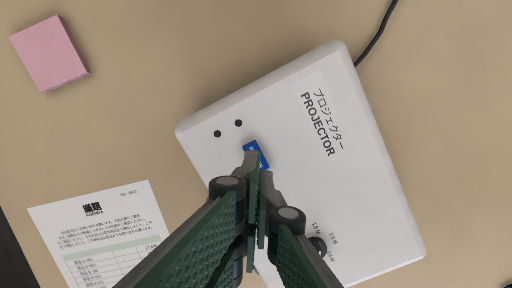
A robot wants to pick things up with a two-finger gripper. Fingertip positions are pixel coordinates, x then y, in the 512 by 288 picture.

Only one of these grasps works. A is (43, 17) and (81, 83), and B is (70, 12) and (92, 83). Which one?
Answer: A

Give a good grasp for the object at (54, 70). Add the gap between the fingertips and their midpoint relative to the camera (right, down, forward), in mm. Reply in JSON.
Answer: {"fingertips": [[37, 21], [73, 86]], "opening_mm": 89, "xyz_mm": [-269, -120, 291]}

